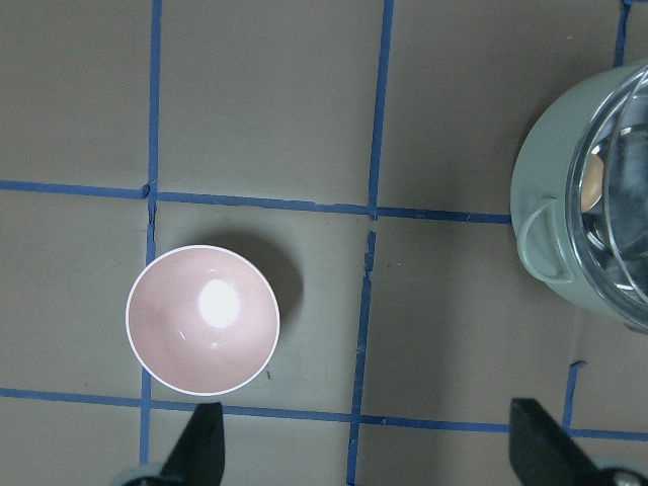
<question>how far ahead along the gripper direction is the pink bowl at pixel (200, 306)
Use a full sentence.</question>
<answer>Only counting the approach direction, the pink bowl is forward of the fingertip plane by 34.9 centimetres.</answer>
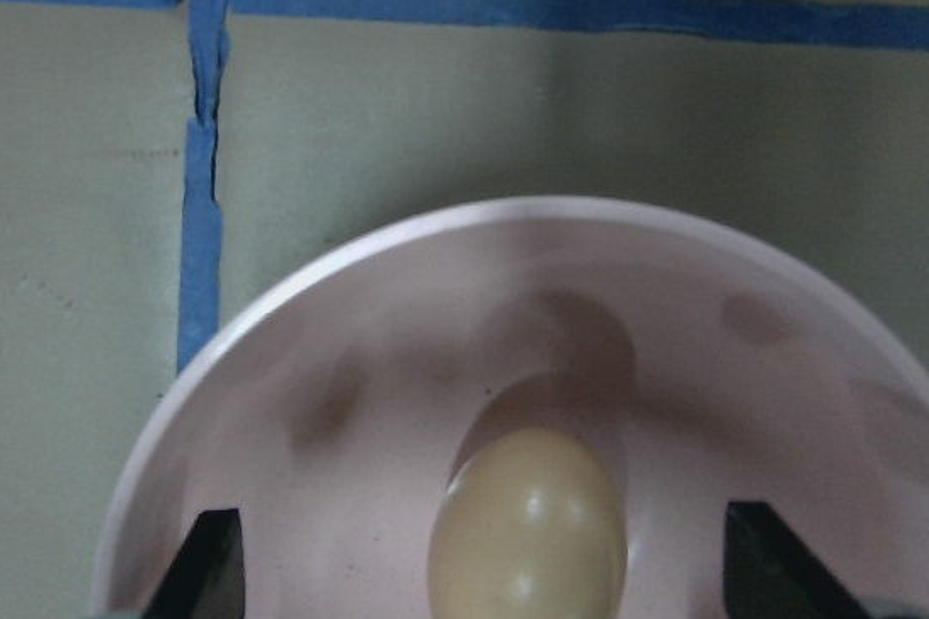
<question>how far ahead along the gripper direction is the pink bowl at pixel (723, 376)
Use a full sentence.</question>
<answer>Only counting the approach direction, the pink bowl is forward of the fingertip plane by 1.0 centimetres.</answer>
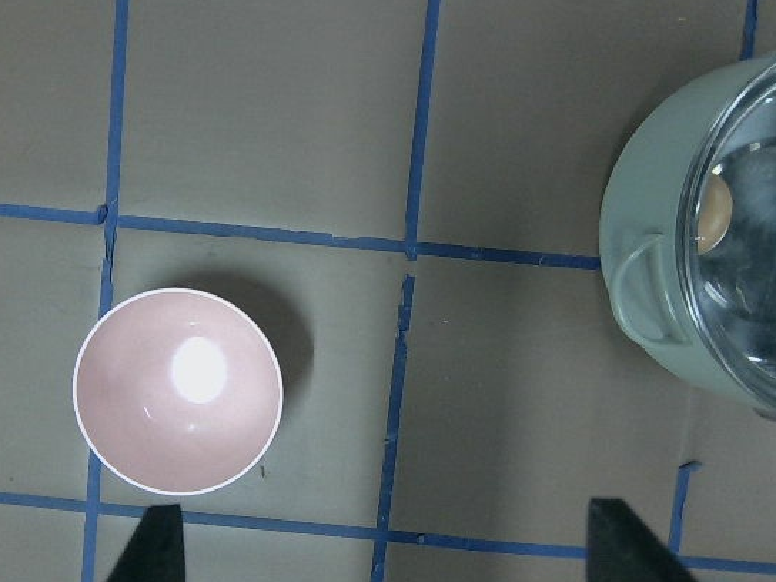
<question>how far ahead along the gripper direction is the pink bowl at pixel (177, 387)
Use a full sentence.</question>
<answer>Only counting the approach direction, the pink bowl is forward of the fingertip plane by 36.2 centimetres.</answer>
